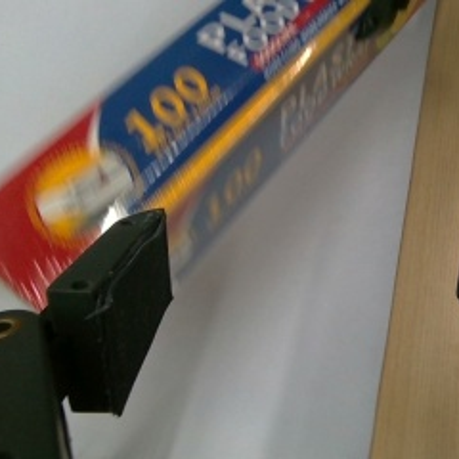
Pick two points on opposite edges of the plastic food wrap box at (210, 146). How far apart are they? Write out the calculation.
Physical size ≈ 6.4 cm
Opposite edges: (144, 67), (249, 193)
Apparent size = √((249 − 144)² + (193 − 67)²) = 164 px
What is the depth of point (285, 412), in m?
0.222
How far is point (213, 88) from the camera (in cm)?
15.3
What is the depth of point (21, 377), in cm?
5.7
